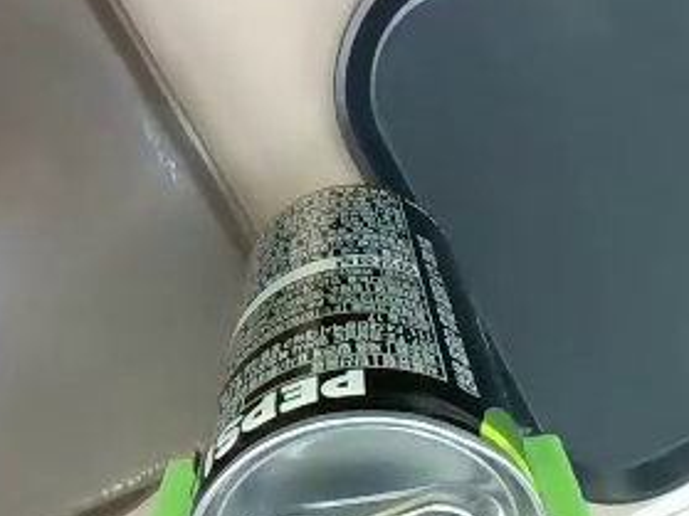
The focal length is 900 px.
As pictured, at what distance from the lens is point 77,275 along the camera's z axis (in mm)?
386

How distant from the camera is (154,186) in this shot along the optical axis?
0.373m

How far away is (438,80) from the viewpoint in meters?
0.355

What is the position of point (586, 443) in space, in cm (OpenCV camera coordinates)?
(11.3, 8.6, 40.1)

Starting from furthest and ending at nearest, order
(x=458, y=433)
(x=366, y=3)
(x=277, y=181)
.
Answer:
1. (x=277, y=181)
2. (x=366, y=3)
3. (x=458, y=433)

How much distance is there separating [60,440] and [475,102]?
24.9 centimetres

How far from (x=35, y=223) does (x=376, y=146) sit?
153mm

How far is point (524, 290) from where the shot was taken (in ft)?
1.245

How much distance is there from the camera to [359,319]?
0.154 metres

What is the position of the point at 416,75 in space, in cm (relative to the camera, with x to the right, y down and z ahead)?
(2.9, -7.3, 35.5)

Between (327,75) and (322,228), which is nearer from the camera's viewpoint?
(322,228)

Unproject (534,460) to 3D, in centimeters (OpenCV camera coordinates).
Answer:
(3.0, 3.1, 13.4)

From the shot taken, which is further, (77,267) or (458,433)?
(77,267)

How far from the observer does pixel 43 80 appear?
36.0cm

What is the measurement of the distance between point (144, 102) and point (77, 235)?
0.067 m

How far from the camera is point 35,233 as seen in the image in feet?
1.249

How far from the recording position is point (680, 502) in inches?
22.65

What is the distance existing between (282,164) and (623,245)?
0.490 feet

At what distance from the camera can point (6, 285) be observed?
1.275ft

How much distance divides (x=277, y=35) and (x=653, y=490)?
269 mm

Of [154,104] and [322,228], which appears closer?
[322,228]

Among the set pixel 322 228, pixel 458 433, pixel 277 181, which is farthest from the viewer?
pixel 277 181

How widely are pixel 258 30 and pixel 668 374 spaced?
0.775ft
